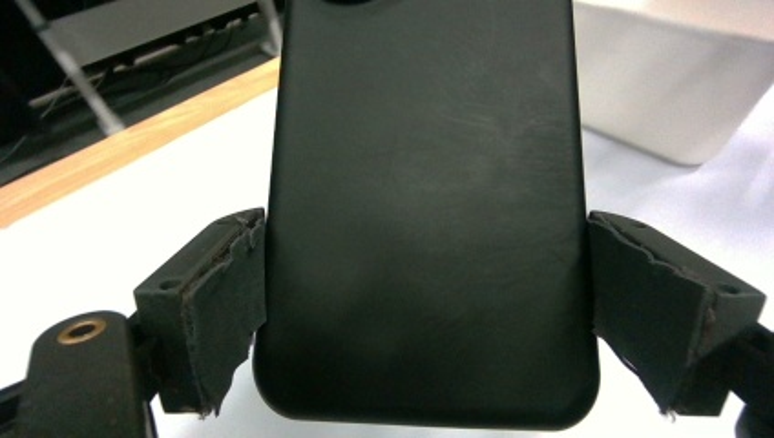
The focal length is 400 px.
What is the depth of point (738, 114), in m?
0.245
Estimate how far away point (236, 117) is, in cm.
37.3
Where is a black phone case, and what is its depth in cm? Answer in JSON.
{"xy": [426, 331], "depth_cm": 8.8}
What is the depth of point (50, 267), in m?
0.267
